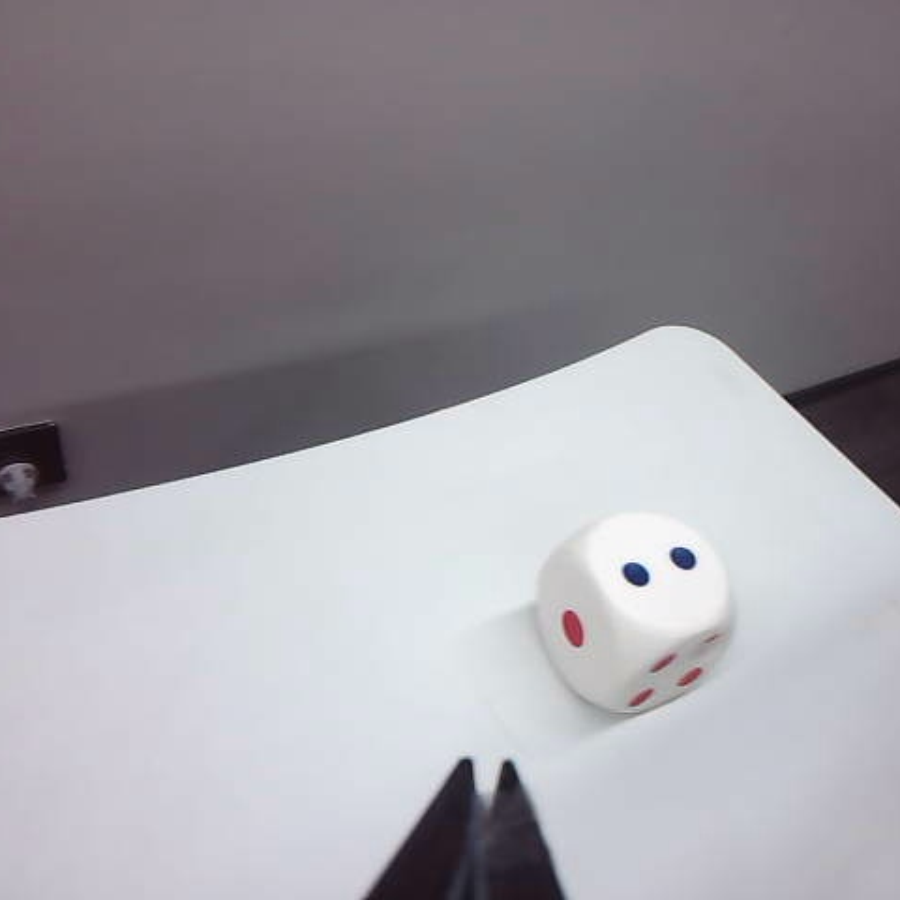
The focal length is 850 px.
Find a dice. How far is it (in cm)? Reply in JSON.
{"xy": [638, 608], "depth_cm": 42.2}
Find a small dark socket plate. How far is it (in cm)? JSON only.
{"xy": [12, 464], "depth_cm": 86.5}
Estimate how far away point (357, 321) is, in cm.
96.7
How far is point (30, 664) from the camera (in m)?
0.406
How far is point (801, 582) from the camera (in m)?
0.584
